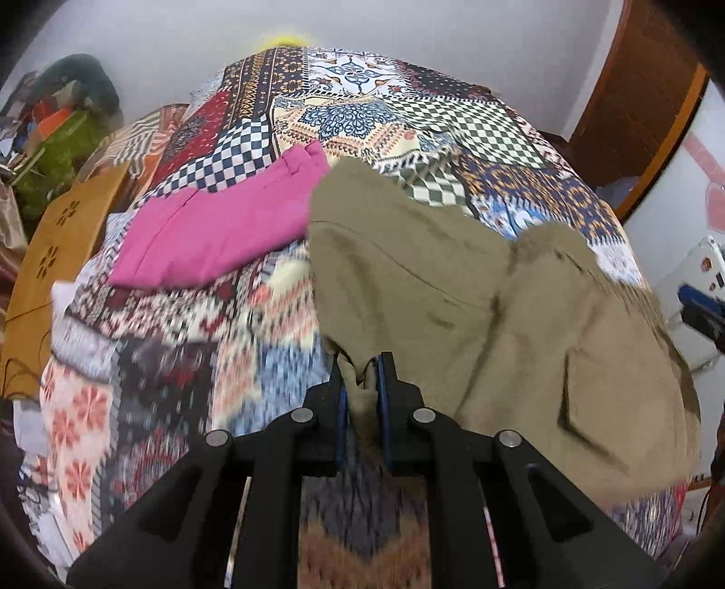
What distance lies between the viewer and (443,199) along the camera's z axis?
25.2cm

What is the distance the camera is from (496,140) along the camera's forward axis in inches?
15.04

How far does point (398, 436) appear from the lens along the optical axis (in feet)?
0.229

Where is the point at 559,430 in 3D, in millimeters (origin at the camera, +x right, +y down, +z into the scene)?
(104, 74, 108)

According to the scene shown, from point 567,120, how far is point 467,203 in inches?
94.44

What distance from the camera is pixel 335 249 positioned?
147 mm

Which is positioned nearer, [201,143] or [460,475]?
[460,475]

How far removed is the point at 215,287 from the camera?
203 millimetres

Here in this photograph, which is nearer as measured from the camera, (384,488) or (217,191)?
(384,488)

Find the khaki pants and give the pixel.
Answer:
[476,307]

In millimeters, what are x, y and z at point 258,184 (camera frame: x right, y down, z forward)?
(-125, -127, 295)

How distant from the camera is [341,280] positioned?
0.461 feet

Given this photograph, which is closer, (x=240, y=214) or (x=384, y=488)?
(x=384, y=488)

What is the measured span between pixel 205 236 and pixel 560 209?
0.428m

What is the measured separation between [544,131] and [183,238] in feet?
8.146

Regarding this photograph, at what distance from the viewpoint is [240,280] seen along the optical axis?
0.662 feet

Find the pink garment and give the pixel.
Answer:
[218, 235]

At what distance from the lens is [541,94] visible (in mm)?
1294

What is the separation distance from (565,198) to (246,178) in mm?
451
